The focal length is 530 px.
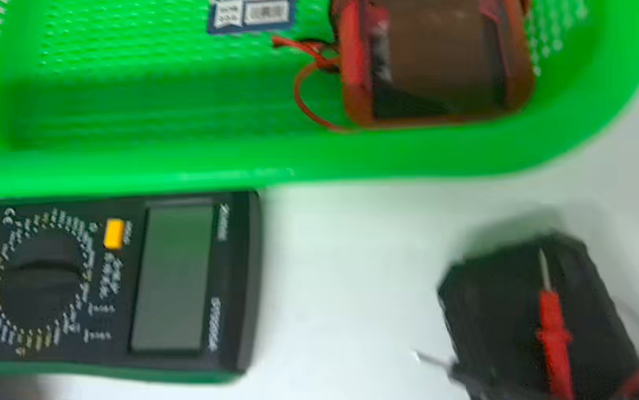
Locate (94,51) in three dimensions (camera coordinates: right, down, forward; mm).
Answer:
(-137, -86, 322)

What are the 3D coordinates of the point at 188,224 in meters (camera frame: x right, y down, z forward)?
(-0.062, 0.010, 0.262)

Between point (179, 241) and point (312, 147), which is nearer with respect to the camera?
point (312, 147)

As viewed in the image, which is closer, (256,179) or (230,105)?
(256,179)

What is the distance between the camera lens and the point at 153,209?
267 mm

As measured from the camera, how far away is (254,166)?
0.605 ft

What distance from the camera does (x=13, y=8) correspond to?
1.079 feet

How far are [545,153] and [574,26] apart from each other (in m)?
0.069

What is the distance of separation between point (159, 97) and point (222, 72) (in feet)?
0.129

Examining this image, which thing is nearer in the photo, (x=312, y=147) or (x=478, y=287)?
(x=312, y=147)

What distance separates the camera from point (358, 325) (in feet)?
0.853

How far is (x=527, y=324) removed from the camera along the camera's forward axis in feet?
0.696

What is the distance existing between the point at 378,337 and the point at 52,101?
229 mm

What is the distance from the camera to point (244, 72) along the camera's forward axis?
0.979 feet

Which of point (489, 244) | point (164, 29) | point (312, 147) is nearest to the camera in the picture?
point (312, 147)

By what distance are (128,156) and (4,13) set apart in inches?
7.91

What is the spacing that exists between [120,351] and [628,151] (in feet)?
0.835

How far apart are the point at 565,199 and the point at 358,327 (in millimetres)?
114

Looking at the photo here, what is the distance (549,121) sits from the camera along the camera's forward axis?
0.169 meters

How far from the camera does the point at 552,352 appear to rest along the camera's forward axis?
0.203 m

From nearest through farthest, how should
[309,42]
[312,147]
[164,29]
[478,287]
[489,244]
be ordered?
1. [312,147]
2. [478,287]
3. [489,244]
4. [309,42]
5. [164,29]

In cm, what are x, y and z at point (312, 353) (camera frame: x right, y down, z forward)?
(-0.2, 6.6, 26.2)

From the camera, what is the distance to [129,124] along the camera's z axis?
306 millimetres
